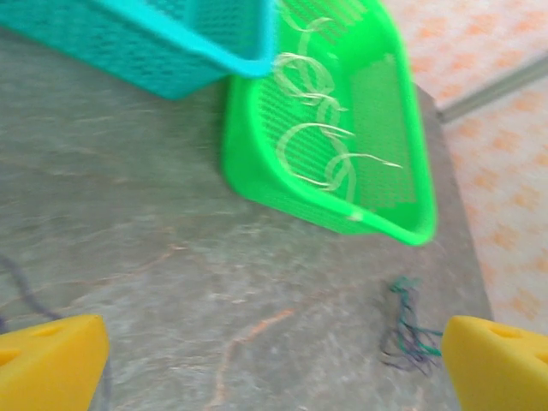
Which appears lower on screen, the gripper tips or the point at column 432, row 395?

the point at column 432, row 395

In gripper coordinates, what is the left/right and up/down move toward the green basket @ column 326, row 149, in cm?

right 6.8 cm / down 5.4 cm

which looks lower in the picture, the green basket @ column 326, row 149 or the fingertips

the fingertips

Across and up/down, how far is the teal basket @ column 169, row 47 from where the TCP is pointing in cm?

left 7.1 cm / up 7.0 cm

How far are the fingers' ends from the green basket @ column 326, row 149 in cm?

about 37.5 cm

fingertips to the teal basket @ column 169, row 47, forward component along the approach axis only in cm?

about 17.7 cm

